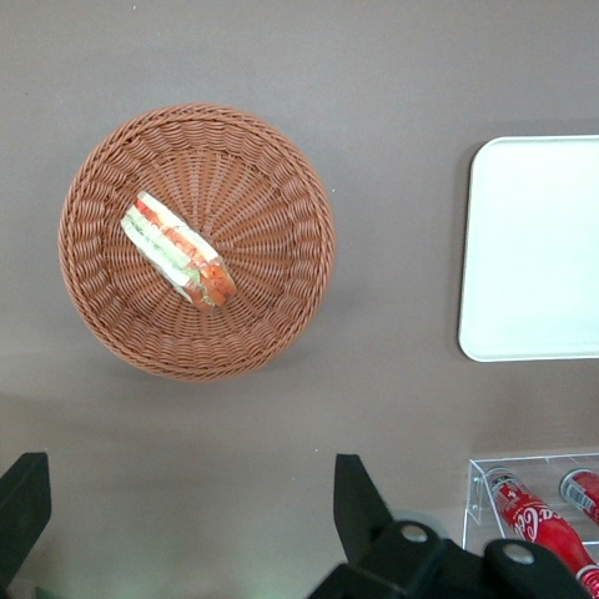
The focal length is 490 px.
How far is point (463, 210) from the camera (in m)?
0.56
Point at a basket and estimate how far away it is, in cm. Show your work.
Position in the image: (99, 300)
Opposite edges: (59, 242), (335, 242)
Size in pixels = 335 - 59 = 276 px
True size ≈ 29.2 cm
Depth = focal length × true size / size in pixels = 490 × 29.2 / 276 = 51.8 cm
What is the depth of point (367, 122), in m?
0.54
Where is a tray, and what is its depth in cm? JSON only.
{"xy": [553, 250], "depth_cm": 57.4}
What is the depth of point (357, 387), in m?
0.61
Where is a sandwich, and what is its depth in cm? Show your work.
Position in the image: (179, 247)
Opposite edges: (159, 269), (196, 232)
Size in pixels = √((196 - 159)² + (269 - 232)²) = 52 px
True size ≈ 5.0 cm
Depth = focal length × true size / size in pixels = 490 × 5.0 / 52 = 47.1 cm
